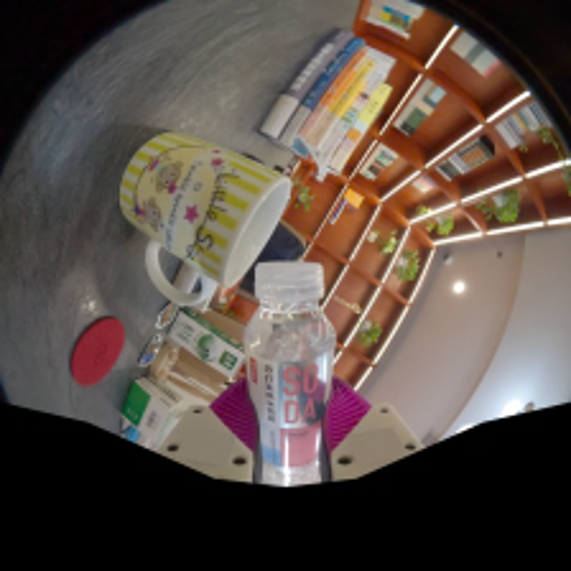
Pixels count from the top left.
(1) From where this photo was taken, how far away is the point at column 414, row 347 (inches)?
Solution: About 79 in
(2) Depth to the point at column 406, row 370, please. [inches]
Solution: About 75 in
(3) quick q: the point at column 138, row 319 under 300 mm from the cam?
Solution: Yes
